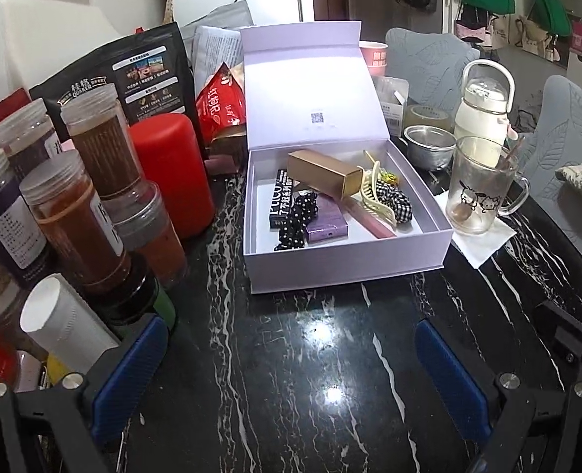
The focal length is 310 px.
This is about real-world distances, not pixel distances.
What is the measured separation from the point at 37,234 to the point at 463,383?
29.1cm

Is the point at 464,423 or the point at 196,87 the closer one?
the point at 464,423

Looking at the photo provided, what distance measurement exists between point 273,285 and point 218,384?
0.116m

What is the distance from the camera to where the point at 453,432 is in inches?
7.47

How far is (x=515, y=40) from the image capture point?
143.9 centimetres

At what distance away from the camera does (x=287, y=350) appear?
270 mm

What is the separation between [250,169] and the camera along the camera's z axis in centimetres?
41.0

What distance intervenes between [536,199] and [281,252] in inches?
23.72

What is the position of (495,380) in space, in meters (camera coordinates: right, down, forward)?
(0.058, 0.041, 0.065)

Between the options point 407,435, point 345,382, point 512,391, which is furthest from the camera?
point 345,382

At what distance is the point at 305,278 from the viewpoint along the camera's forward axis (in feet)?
1.015

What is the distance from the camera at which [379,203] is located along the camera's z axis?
37.7 centimetres

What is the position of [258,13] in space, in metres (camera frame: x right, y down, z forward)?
(-0.112, -0.767, 0.842)

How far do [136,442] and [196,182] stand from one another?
30.0 centimetres

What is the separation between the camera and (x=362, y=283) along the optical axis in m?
0.318

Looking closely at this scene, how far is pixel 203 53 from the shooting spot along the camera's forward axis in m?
0.551

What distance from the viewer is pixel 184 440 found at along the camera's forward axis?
20.6 centimetres

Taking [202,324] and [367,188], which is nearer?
[202,324]

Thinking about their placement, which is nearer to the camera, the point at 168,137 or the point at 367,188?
the point at 168,137

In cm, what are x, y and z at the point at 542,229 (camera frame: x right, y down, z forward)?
(37.9, -0.8, 34.4)

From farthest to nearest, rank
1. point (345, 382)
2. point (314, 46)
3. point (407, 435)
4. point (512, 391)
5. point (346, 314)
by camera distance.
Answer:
point (314, 46) > point (346, 314) > point (345, 382) > point (407, 435) > point (512, 391)

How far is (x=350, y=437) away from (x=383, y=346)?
9.1 centimetres

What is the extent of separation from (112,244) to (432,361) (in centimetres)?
24.1
